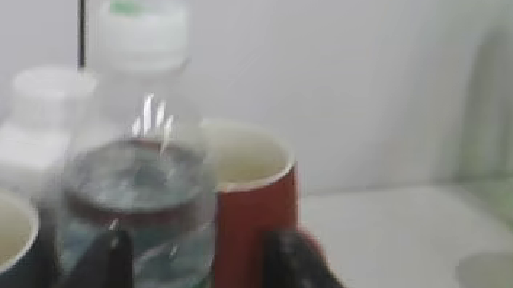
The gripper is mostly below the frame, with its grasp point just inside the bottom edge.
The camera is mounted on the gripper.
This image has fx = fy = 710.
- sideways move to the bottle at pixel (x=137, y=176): 0.7 inches left.
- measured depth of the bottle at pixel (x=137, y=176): 9.7 inches.
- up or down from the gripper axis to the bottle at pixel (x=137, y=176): Down.
